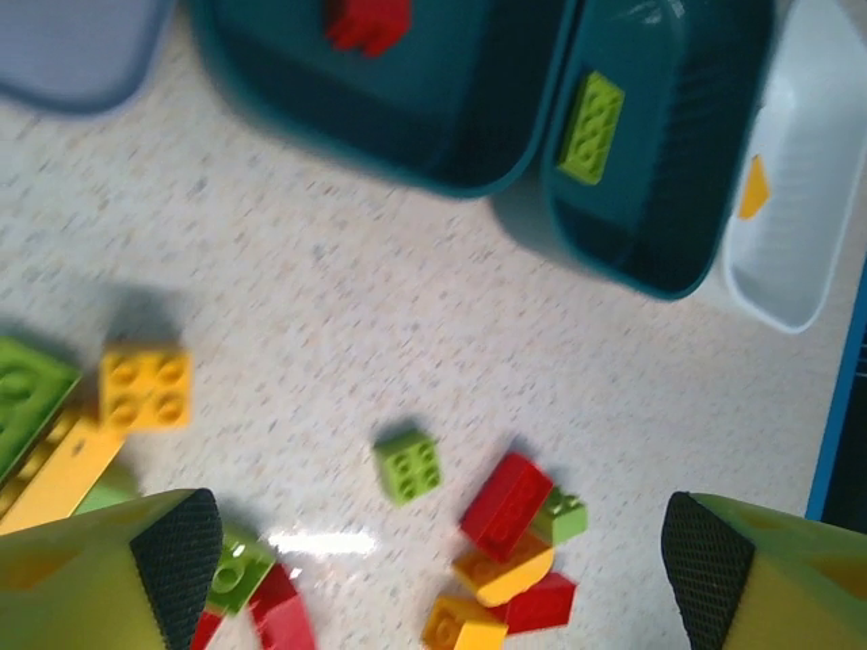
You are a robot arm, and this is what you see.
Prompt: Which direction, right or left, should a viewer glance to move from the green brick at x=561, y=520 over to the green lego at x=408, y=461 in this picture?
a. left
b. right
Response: a

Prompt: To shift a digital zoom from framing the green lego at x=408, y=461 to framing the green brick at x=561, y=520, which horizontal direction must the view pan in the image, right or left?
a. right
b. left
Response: a

